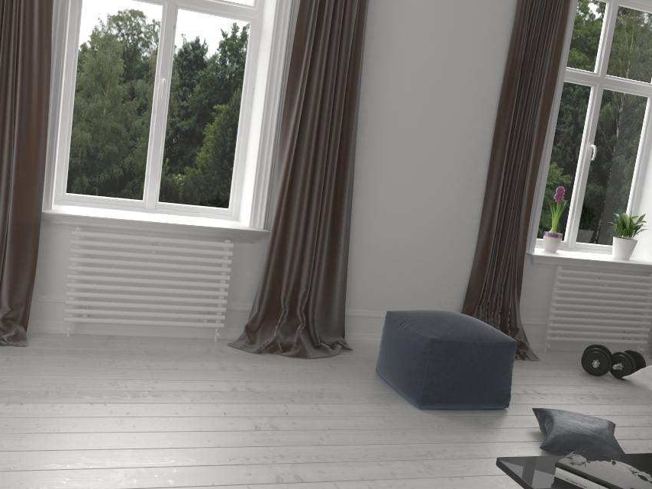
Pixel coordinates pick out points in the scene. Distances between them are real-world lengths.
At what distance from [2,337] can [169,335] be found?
35.6 inches

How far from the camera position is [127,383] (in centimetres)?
314

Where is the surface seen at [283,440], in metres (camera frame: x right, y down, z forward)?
(-0.17, 0.80, 2.77)

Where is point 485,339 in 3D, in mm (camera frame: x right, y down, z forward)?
(789, 469, 3401)

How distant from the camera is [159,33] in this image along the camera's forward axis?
3.97 m

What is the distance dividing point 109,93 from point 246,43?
0.89 m

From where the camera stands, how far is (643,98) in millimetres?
5251

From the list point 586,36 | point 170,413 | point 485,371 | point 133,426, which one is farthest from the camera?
point 586,36

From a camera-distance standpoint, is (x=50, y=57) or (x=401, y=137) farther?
(x=401, y=137)

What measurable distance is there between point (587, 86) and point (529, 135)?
0.96 metres

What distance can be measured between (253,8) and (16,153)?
1.67m

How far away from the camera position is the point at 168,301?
3.91 m

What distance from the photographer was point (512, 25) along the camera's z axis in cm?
436

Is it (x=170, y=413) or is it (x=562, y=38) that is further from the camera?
(x=562, y=38)

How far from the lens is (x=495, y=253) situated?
4.53m

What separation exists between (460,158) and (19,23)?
8.84 ft

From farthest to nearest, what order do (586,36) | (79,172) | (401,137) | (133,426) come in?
(586,36) → (401,137) → (79,172) → (133,426)

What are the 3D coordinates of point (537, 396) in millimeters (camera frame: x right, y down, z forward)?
(1165, 839, 3804)

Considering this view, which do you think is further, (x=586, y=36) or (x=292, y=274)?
(x=586, y=36)

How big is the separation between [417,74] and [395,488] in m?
2.60

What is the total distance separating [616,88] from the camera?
16.8 feet

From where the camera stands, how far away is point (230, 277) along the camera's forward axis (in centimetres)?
401

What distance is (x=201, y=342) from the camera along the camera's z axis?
392 centimetres
